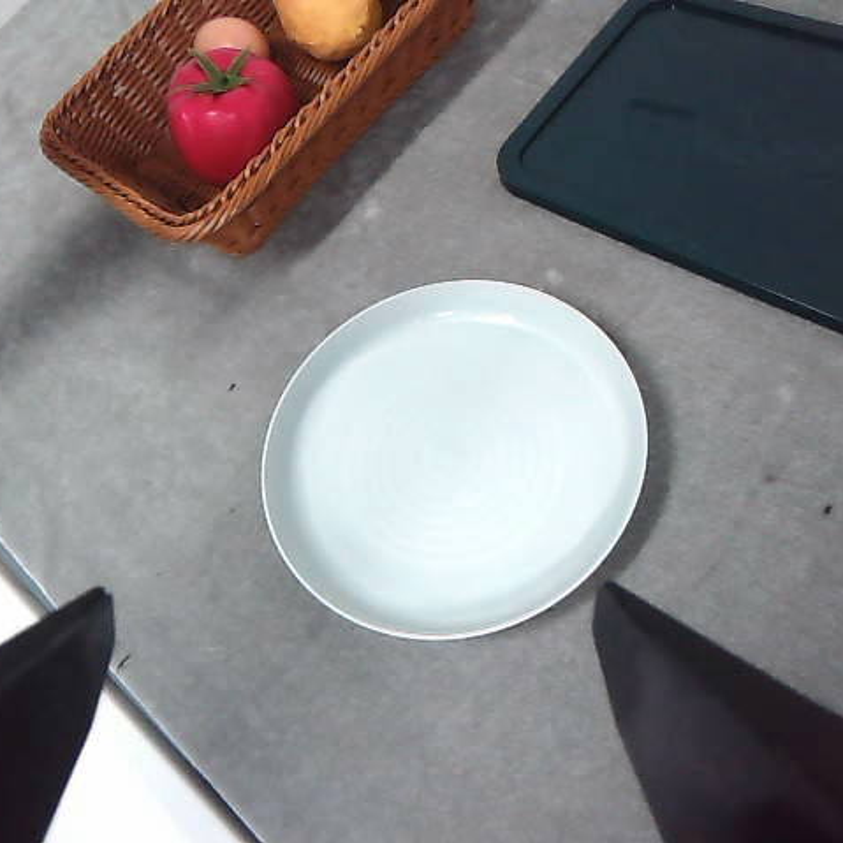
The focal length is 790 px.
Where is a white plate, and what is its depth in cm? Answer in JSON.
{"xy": [454, 458], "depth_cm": 38.8}
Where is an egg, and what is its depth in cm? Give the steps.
Position in the image: (231, 36)
Endpoints: (196, 34), (266, 38)
Apparent span = √((266 − 196)² + (38 − 34)²) = 70 px
Real span ≈ 4.7 cm
Distance from the camera = focal length × real span / apparent span = 790 × 4.7 / 70 = 53.0 cm
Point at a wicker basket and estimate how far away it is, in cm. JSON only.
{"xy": [305, 132], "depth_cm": 44.3}
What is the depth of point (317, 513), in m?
0.398
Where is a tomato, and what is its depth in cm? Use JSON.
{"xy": [227, 109], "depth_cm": 46.5}
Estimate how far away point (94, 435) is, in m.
0.479
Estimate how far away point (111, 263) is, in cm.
54.3
